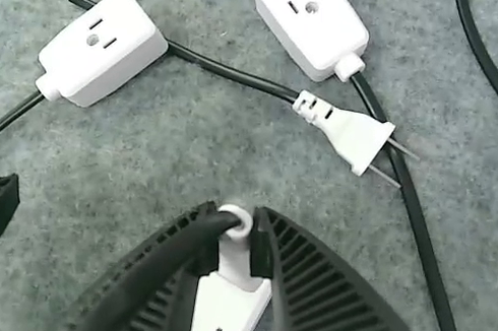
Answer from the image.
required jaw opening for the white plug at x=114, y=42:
0.033 meters
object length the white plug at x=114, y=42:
0.054 meters
